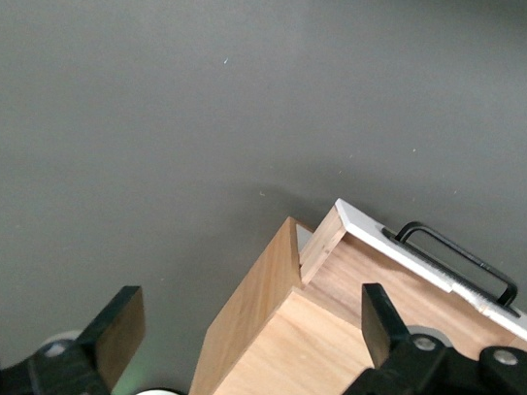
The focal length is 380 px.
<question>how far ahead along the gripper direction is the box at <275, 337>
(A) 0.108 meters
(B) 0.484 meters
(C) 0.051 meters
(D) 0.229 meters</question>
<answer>D</answer>
